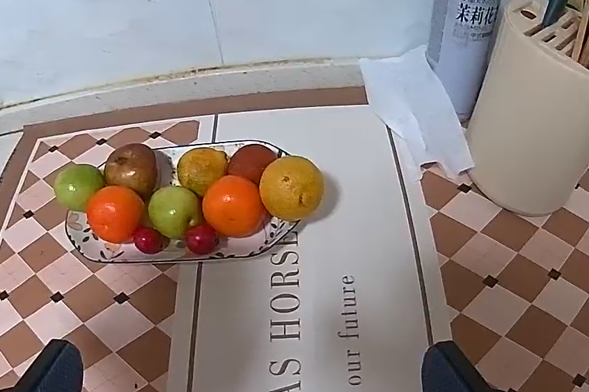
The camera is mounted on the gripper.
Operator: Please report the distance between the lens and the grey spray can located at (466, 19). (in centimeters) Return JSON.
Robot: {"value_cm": 38.9}
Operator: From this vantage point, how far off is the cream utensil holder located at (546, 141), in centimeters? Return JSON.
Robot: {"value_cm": 33.7}
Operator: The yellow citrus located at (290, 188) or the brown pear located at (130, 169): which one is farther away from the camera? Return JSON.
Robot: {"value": "brown pear"}
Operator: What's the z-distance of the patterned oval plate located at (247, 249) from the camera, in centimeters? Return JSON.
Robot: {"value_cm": 43.2}
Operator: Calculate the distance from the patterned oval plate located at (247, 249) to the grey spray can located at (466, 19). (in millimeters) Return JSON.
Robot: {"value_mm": 347}
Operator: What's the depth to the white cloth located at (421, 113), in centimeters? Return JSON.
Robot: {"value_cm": 48.6}
